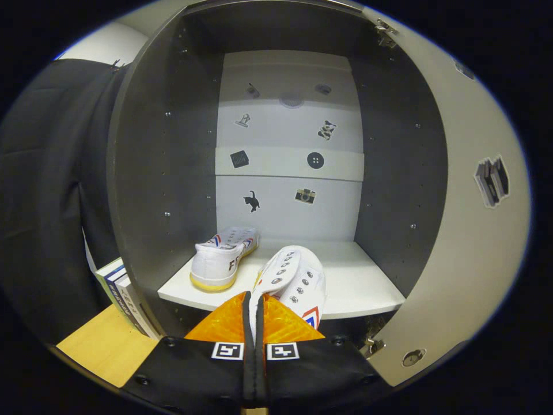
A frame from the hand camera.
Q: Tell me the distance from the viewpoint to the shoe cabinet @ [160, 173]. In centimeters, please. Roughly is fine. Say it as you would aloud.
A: twenty-one centimetres
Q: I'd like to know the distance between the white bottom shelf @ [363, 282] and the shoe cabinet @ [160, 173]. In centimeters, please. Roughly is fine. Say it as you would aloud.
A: thirty-four centimetres
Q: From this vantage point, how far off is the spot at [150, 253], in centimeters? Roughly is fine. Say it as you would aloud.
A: nineteen centimetres
